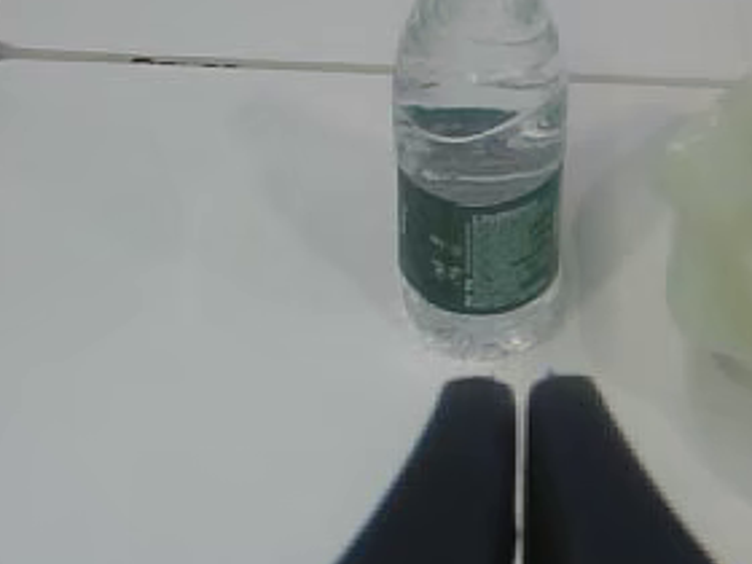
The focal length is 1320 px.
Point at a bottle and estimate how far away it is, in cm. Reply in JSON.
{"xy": [482, 157], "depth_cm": 41.5}
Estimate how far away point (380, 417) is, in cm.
45.8
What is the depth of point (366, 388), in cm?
46.8
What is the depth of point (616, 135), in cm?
57.6
